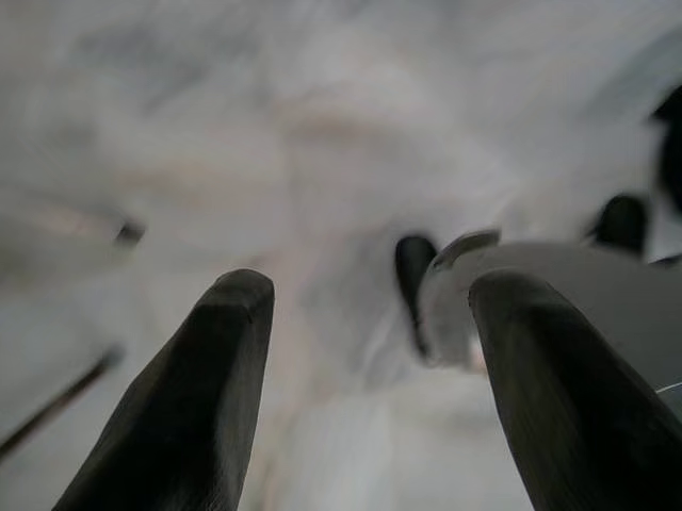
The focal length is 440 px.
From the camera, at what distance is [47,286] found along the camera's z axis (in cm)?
81.3

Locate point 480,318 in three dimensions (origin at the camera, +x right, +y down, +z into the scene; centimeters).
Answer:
(3.1, 1.5, 10.0)

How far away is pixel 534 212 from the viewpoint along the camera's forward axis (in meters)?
0.619

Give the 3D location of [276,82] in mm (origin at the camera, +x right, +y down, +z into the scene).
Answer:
(-99, -242, 606)

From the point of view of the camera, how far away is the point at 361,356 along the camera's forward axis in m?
0.648

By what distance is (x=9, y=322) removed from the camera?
2.690 feet

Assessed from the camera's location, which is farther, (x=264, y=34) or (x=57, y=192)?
(x=57, y=192)

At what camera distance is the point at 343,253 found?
631mm

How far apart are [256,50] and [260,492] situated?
0.675 metres

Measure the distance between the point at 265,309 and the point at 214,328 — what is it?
2.1cm

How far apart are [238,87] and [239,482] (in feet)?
2.045

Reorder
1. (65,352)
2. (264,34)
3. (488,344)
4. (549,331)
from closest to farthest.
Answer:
(549,331) < (488,344) < (264,34) < (65,352)

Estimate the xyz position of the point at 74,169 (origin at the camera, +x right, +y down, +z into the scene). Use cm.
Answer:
(-51.9, -15.9, 81.1)

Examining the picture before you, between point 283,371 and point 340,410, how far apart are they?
0.350 ft

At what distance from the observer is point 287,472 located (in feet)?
2.223

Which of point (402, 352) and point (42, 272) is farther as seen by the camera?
point (42, 272)

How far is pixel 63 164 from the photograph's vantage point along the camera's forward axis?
2.681ft

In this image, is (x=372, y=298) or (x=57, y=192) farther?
(x=57, y=192)

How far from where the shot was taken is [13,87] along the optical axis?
0.836 meters

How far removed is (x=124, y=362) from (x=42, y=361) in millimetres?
183

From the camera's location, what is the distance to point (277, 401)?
66.1cm

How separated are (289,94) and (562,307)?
59.2cm

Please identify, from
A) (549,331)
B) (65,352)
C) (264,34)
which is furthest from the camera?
(65,352)
